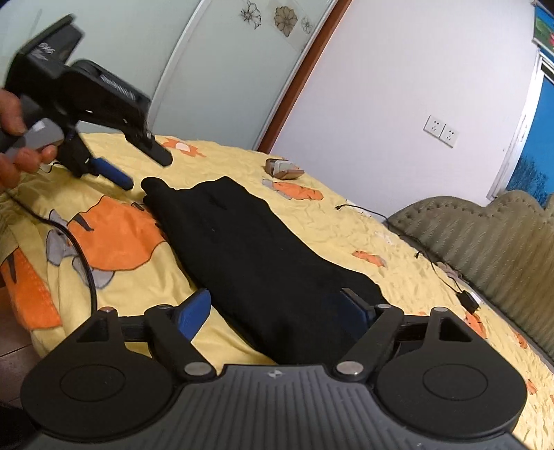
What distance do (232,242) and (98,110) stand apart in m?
0.18

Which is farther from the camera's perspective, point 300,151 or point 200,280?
point 300,151

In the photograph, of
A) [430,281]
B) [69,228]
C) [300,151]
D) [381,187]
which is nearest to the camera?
[69,228]

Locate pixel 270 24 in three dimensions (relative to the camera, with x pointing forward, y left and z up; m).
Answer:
(0.865, 0.027, 0.920)

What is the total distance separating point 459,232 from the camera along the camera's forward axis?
0.99m

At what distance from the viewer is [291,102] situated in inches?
51.40

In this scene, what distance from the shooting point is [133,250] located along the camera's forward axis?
0.20 m

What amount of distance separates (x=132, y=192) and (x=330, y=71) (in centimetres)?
133.2

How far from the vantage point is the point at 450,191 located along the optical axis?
1.03 m

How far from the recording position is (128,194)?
0.890 feet

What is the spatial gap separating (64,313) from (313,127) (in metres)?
1.38

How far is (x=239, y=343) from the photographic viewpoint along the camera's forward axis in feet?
0.56

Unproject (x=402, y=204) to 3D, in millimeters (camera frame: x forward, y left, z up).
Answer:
(1149, -611, 142)

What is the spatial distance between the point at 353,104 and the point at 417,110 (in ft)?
1.11

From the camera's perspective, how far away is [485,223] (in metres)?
0.92

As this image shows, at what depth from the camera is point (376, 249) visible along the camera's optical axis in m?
0.55

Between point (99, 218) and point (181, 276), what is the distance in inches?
4.01

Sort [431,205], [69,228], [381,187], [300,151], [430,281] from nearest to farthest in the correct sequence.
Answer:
[69,228]
[430,281]
[431,205]
[381,187]
[300,151]

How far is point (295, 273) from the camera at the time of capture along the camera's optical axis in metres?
0.28

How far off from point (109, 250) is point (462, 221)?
4.212 feet

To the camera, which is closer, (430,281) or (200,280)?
(200,280)

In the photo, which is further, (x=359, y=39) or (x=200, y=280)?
(x=359, y=39)

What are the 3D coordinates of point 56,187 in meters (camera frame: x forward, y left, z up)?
(0.200, 0.236, 0.050)
